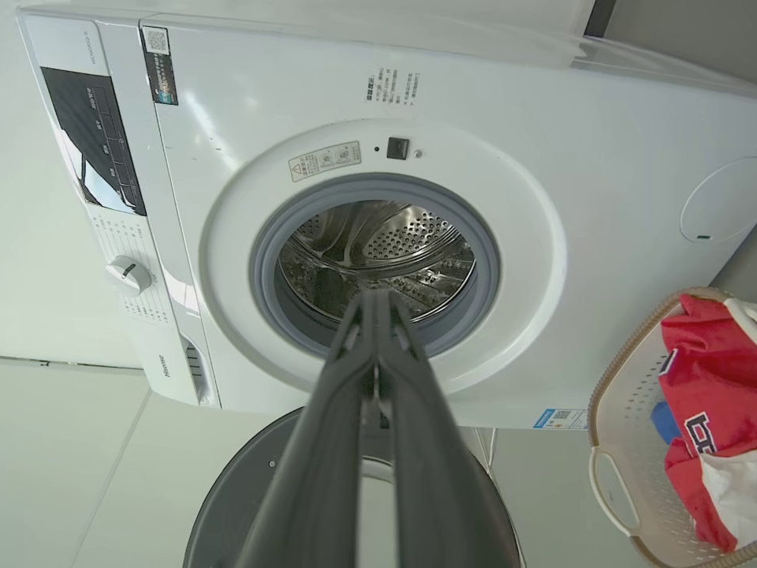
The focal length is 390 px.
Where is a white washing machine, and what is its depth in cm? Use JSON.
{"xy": [522, 174], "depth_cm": 43.1}
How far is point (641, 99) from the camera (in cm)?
36.9
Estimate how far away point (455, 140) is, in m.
0.41
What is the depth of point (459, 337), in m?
0.60
